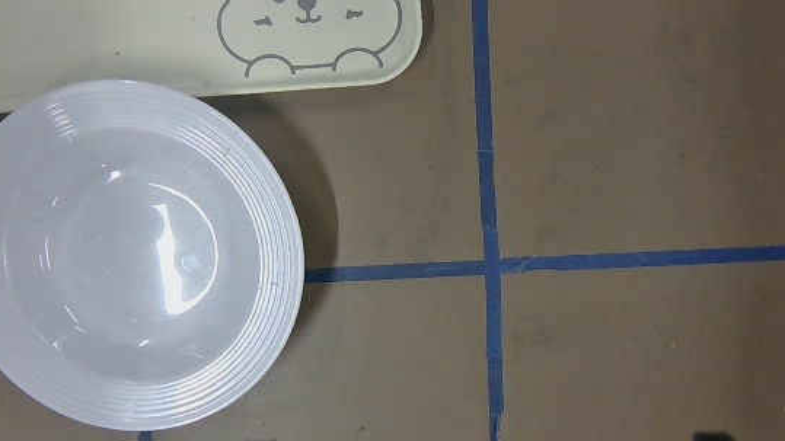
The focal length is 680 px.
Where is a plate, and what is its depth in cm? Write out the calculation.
Pixel: (121, 253)
Endpoints: (133, 82), (133, 431)
Apparent span = 431 - 82 = 349 px
Real span ~ 22.3 cm
Depth = focal length * real span / apparent span = 680 * 22.3 / 349 = 43.4 cm
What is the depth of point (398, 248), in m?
0.446
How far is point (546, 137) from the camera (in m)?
0.432
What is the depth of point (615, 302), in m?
0.447
